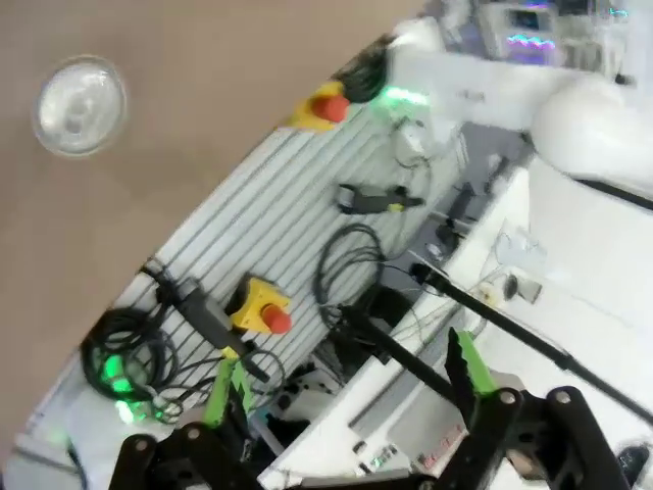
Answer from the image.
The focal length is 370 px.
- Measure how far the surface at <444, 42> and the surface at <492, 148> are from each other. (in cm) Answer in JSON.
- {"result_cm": 217.3}
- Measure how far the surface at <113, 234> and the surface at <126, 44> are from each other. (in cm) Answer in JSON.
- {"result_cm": 17.4}
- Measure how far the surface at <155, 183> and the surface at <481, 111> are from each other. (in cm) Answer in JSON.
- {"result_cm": 47.4}
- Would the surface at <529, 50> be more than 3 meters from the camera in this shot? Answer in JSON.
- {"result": false}
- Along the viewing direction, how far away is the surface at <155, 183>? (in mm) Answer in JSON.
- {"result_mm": 319}
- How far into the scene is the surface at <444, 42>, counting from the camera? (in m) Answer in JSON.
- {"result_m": 0.699}
